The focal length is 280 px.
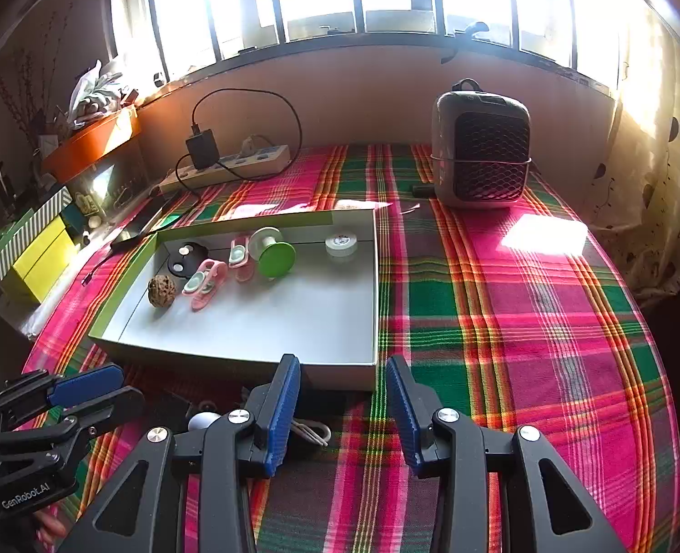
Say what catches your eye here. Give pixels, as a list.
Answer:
- cord (312, 431)

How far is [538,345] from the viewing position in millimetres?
161

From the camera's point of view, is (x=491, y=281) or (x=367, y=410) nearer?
(x=367, y=410)

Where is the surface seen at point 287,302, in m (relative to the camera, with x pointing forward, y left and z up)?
(0.217, 0.041, -0.021)

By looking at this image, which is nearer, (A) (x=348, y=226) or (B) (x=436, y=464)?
(B) (x=436, y=464)

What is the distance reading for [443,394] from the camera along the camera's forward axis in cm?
15.1

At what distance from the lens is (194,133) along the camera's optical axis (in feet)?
1.350

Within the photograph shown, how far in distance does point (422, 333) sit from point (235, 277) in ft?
0.554

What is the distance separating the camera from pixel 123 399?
10.3 cm

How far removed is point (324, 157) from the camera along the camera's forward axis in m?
0.454

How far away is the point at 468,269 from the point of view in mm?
224

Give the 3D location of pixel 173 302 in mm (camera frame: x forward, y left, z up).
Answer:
(232, 157, -23)

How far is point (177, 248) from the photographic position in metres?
0.281

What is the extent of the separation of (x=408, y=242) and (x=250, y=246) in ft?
0.472

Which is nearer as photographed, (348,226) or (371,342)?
(371,342)

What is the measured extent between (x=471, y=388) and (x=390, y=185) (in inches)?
10.85

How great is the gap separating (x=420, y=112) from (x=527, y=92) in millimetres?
219

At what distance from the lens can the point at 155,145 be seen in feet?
1.667
